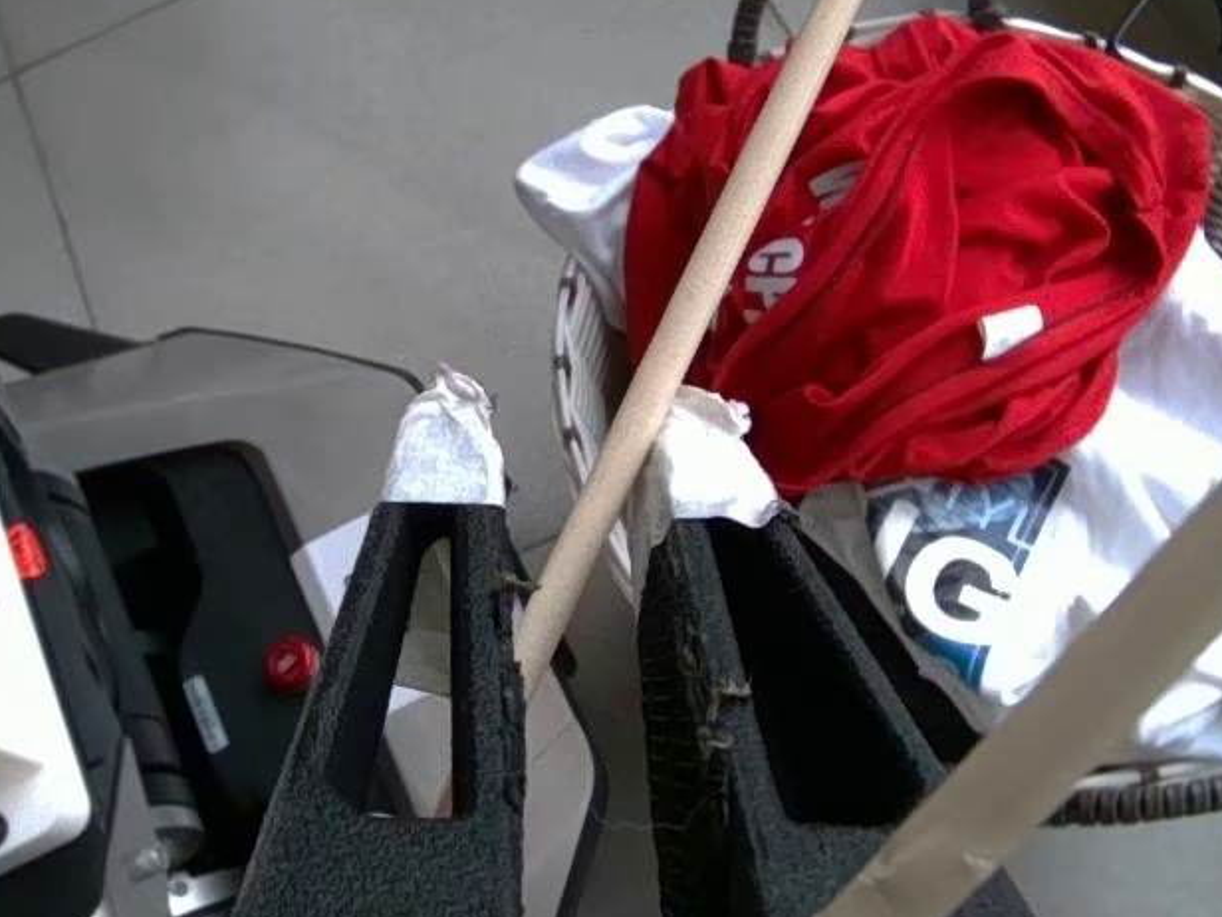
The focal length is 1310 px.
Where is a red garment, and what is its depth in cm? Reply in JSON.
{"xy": [1020, 147], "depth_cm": 54.0}
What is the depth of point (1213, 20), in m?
0.936
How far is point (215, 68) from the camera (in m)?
1.182
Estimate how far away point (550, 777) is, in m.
0.653
